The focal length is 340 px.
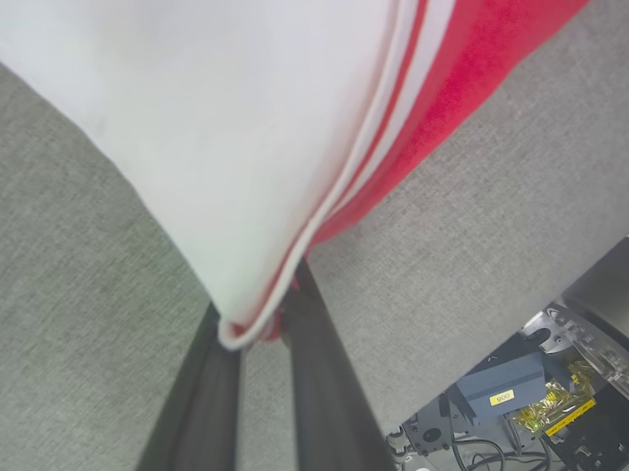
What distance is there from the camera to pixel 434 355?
15.3 cm

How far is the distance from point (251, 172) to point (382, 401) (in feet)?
0.395

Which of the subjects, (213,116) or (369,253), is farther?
(369,253)

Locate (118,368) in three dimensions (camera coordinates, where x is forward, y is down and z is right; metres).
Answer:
(0.120, 0.049, -0.072)

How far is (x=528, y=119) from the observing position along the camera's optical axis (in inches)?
4.59

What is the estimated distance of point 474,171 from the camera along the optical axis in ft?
0.395

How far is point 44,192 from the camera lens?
9.4 centimetres

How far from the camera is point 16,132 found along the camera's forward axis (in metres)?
0.087

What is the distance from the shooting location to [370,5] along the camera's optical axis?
0.087 meters

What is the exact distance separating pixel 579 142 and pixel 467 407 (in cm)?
45.9

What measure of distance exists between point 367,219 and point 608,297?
344mm

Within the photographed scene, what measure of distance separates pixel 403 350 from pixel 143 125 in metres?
0.129

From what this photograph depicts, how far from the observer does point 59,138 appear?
0.090m

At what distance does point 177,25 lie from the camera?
8.4cm

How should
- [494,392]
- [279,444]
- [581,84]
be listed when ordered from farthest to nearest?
[494,392]
[279,444]
[581,84]

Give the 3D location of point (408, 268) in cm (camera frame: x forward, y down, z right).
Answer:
(13.1, 1.2, 3.5)

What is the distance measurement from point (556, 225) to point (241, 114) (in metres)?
0.127

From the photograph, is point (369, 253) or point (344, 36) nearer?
point (344, 36)

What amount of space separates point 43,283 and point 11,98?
0.058 meters

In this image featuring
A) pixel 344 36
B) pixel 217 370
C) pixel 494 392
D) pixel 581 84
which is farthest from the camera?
pixel 494 392

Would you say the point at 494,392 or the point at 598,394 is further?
the point at 598,394

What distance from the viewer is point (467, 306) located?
14.5cm

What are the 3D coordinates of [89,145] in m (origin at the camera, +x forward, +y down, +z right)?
(0.092, -0.026, -0.065)
